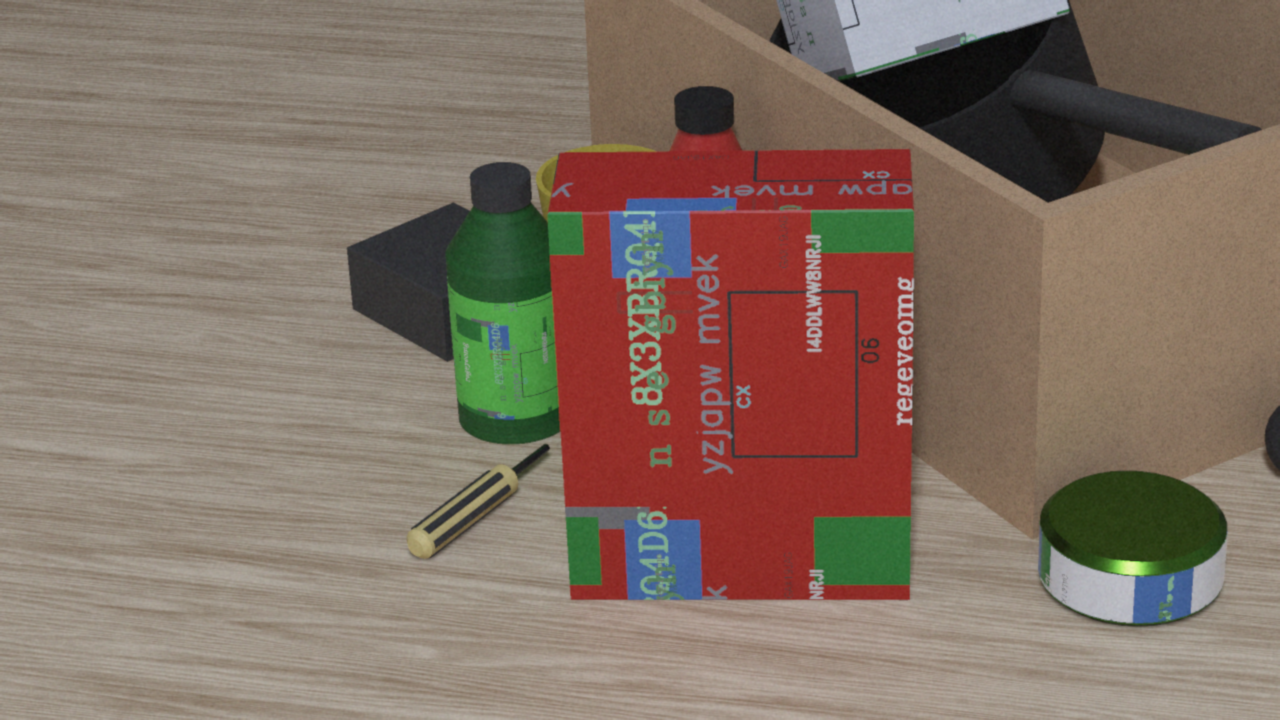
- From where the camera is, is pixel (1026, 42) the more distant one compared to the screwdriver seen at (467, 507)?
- yes
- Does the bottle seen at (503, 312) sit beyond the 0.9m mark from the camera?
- yes
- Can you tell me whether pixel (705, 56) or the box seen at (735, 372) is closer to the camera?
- the box seen at (735, 372)
